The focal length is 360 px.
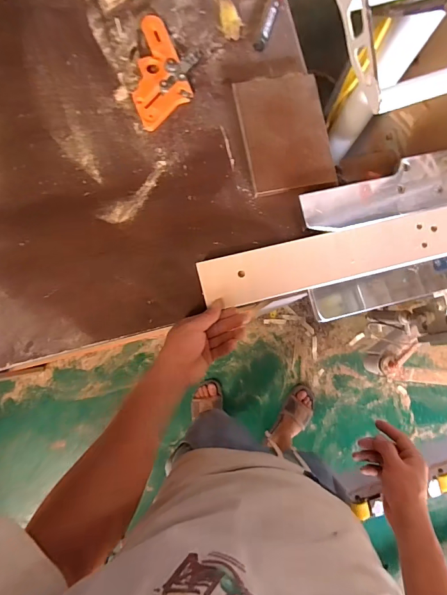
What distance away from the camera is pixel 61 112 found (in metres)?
0.622

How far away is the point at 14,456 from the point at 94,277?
1.099 metres

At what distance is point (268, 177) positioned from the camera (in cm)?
60.2

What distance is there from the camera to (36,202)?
0.593 metres

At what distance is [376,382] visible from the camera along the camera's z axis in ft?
4.653

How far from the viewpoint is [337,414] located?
1.401 meters

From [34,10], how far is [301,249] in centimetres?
57.8

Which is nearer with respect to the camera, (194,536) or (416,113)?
(194,536)

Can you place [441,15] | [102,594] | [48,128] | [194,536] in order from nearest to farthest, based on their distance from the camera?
[102,594], [194,536], [441,15], [48,128]

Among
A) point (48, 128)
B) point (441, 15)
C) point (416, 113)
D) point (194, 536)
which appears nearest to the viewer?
point (194, 536)

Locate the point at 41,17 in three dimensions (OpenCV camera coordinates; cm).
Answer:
(-29.1, -45.1, 63.8)

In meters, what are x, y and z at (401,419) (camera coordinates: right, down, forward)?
(0.726, 0.498, 1.408)

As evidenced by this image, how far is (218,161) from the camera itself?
0.620m

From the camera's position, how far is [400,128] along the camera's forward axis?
95.2 centimetres

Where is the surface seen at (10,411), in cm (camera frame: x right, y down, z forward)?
(-75.6, 41.3, 136.5)

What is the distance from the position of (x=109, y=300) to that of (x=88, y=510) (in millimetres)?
296

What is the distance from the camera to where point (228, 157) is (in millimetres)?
621

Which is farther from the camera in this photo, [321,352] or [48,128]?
[321,352]

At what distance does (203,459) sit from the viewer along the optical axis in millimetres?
556

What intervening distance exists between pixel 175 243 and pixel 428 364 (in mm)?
1327

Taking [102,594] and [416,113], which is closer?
[102,594]

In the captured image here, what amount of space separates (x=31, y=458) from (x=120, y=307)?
1.043 m

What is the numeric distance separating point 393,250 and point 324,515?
0.408 metres
